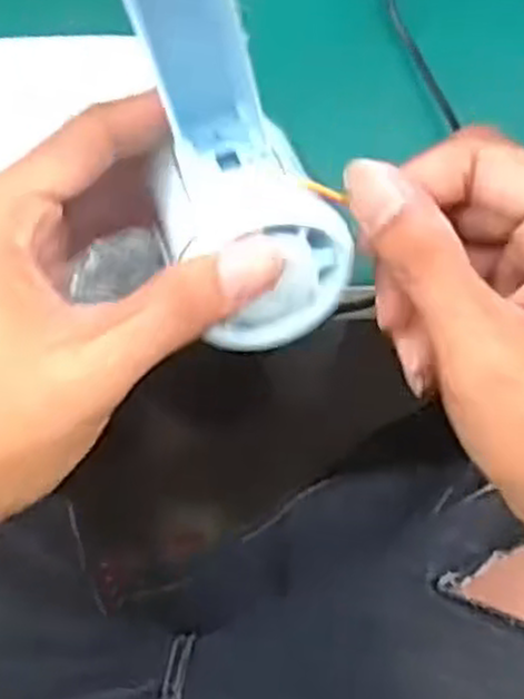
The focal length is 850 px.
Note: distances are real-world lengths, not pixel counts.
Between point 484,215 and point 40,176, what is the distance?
14.0 centimetres

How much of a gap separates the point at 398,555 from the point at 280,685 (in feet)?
0.351

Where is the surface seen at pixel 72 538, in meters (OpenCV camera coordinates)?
(-0.136, 0.133, 0.623)

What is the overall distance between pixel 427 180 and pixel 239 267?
0.211 feet

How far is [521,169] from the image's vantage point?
0.242 meters

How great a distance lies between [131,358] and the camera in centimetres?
23.2

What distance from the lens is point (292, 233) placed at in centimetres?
25.1

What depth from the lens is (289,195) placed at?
25.7cm

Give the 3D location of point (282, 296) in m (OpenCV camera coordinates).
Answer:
(0.006, -0.017, 0.265)

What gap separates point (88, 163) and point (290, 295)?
7.5cm

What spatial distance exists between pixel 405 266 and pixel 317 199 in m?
0.035

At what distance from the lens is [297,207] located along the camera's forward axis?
0.843ft

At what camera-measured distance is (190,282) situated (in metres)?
0.235

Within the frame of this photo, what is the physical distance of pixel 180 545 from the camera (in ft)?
3.167

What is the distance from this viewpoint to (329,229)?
260 mm

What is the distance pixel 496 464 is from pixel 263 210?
0.324ft

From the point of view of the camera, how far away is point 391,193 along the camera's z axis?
24.7 centimetres

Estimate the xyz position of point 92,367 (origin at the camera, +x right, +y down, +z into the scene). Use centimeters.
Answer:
(-4.5, 0.5, 22.7)
